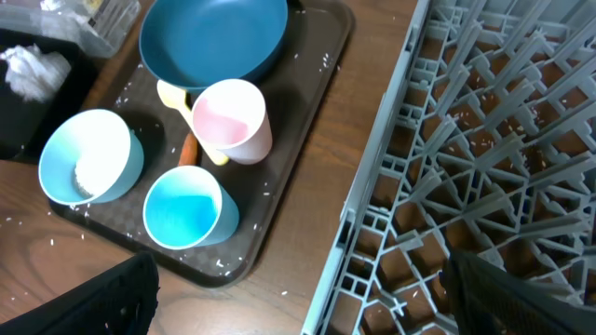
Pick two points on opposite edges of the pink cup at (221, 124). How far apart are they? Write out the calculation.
Real size ~ 7.7 cm
Edge pixels: (194, 130), (267, 116)
Apparent size = sqrt((267 - 194)**2 + (130 - 116)**2) = 74 px
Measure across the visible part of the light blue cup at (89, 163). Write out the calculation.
Real size ~ 11.6 cm
Edge pixels: (61, 126), (116, 198)
Apparent size = sqrt((116 - 61)**2 + (198 - 126)**2) = 91 px
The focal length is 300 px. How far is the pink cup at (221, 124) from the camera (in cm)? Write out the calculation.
Distance = focal length * real size / apparent size = 300 * 7.7 / 74 = 31.2 cm
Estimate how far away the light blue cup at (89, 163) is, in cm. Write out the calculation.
Distance = focal length * real size / apparent size = 300 * 11.6 / 91 = 38.2 cm
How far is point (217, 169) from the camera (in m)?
0.373
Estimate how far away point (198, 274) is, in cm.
33.5
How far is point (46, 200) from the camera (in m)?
0.399
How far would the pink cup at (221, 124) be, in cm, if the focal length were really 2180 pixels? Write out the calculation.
Distance = focal length * real size / apparent size = 2180 * 7.7 / 74 = 226.8 cm
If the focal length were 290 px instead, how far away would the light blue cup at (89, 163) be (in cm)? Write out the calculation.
Distance = focal length * real size / apparent size = 290 * 11.6 / 91 = 37.0 cm
